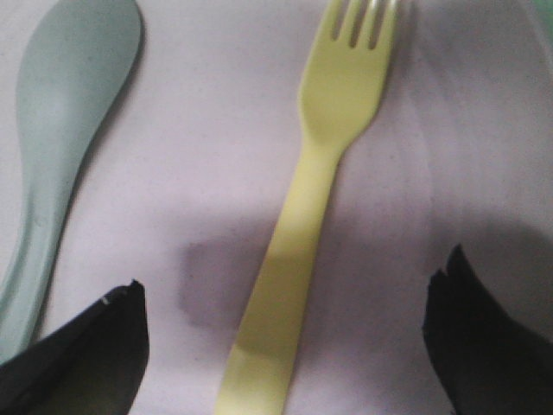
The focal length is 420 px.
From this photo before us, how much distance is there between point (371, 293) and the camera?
0.14 metres

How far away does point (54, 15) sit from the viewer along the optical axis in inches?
5.31

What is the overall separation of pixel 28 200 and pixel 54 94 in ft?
0.12

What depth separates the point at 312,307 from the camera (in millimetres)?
139

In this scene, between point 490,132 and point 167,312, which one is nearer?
point 490,132

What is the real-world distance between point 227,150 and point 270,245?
1.36 inches

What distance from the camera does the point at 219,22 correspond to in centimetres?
13.9

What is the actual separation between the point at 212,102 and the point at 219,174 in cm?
2.4

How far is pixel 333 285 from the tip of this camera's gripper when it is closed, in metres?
0.03

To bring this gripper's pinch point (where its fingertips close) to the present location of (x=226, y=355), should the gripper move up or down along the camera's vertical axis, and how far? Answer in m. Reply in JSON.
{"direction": "down", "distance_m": 0.021}

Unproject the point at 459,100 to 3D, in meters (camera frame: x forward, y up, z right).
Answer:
(0.126, 0.028, 0.054)

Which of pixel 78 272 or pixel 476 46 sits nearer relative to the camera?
pixel 476 46

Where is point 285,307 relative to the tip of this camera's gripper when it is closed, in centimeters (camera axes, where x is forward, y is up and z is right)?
(1.7, -0.3, 0.1)

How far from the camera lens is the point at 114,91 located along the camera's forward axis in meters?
0.13

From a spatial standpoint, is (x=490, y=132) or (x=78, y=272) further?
(x=78, y=272)

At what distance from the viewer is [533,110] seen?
117mm

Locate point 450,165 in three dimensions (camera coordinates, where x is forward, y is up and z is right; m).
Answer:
(0.129, 0.010, 0.053)

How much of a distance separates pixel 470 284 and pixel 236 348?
0.07m

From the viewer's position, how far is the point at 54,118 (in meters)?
0.13

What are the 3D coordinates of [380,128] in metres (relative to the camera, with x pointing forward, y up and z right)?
(0.135, 0.022, 0.034)

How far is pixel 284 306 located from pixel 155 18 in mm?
102

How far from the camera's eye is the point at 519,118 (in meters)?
0.12

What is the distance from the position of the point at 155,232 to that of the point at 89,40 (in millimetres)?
63

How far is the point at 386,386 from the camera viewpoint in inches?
5.33

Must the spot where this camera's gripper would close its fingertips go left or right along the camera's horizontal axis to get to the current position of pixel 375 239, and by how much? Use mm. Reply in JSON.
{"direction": "right", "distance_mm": 29}
